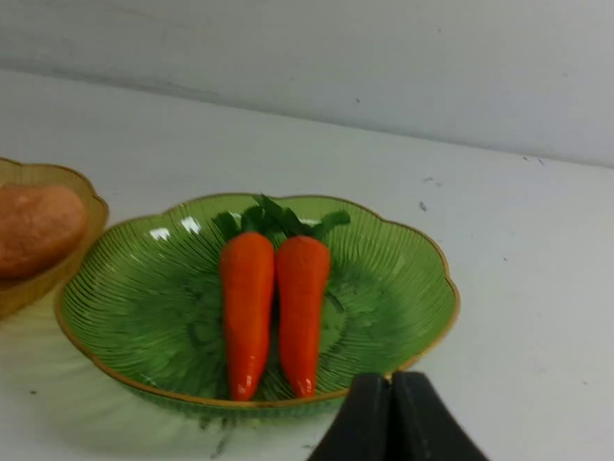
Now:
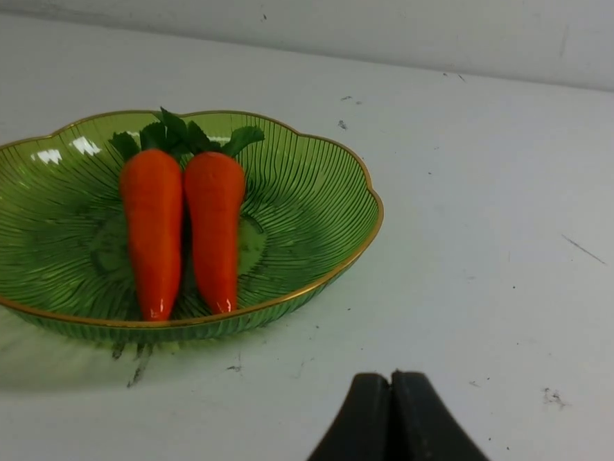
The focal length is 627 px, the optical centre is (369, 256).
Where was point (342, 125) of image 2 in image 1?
[422, 206]
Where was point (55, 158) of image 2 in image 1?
[164, 234]
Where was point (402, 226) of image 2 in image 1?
[477, 313]
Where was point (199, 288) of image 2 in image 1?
[282, 365]
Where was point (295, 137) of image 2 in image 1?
[379, 223]
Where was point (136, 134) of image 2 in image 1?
[237, 216]
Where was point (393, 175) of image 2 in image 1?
[471, 260]
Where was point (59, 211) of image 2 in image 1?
[162, 282]
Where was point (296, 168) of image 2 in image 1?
[377, 251]
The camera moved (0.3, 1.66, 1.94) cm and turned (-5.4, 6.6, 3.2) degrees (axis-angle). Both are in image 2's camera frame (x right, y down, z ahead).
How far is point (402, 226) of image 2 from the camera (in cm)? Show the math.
In image 1: (477, 313)
Lens distortion: small
Without the rotation = (477, 313) rotated by (5.4, -6.6, -3.2) degrees = (405, 249)
Shift in y = 249 - 226 = 23 px
Pixels from centre = 249 - 256 = -7 px
Depth = (focal length × move down - pixels from centre × move ahead) / shift = (627 × 1.66 - (-7) × 1.94) / 23 = (1040.82 - (-13.58)) / 23 = 1054.4 / 23 = 45.8 cm
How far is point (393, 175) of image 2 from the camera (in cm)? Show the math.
In image 1: (471, 260)
Lens distortion: small
Without the rotation = (471, 260) rotated by (5.4, -6.6, -3.2) degrees = (397, 197)
Shift in y = 197 - 175 = 22 px
Pixels from centre = 197 - 256 = -59 px
Depth = (focal length × move down - pixels from centre × move ahead) / shift = (627 × 1.66 - (-59) × 1.94) / 22 = (1040.82 - (-114.46)) / 22 = 1155.28 / 22 = 52.5 cm
